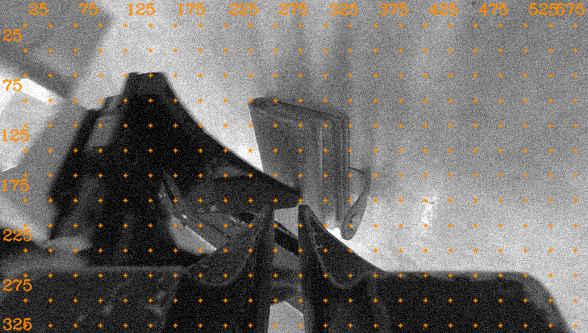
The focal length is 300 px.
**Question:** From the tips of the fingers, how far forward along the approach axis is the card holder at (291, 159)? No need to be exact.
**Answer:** approximately 0.06 meters

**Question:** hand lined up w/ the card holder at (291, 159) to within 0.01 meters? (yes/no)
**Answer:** no

